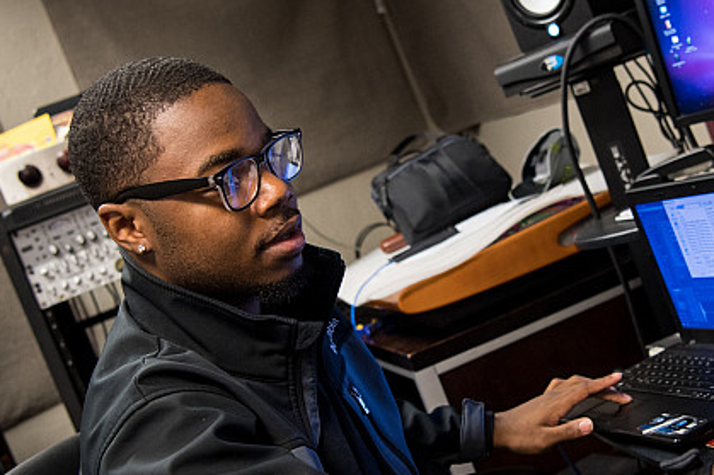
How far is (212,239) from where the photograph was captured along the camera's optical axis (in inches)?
49.4

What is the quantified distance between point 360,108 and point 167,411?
3.77 meters

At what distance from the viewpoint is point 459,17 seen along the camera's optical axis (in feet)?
14.0

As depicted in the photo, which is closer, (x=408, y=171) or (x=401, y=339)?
(x=401, y=339)

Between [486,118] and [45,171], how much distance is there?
183 centimetres

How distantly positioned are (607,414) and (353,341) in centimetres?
37

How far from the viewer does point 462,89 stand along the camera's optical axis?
4.47 meters

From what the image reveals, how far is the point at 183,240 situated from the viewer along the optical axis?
1.25 m

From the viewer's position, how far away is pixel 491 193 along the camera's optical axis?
8.66 feet

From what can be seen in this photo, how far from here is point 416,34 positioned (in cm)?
470

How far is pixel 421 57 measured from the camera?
4.73m

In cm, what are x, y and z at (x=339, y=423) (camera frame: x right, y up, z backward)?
(-2, -22, -131)

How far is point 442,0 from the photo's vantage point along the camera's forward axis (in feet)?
14.3

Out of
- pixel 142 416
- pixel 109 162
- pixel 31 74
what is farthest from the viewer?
pixel 31 74

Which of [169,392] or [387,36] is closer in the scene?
[169,392]

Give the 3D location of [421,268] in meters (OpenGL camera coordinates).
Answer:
(0.13, -0.06, -2.18)

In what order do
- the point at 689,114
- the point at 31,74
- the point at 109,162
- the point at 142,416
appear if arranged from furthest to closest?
the point at 31,74, the point at 689,114, the point at 109,162, the point at 142,416

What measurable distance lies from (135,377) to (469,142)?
1.74m

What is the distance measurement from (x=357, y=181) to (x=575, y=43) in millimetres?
2821

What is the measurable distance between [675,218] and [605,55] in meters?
0.66

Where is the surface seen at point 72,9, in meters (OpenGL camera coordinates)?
(-1.09, 0.88, -4.33)

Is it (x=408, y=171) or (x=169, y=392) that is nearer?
(x=169, y=392)

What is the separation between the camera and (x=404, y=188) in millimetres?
2658
